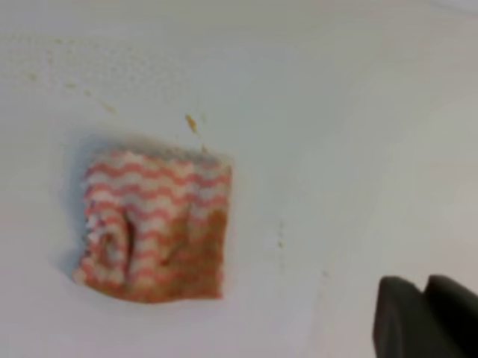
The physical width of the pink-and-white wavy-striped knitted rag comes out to 97 millimetres.
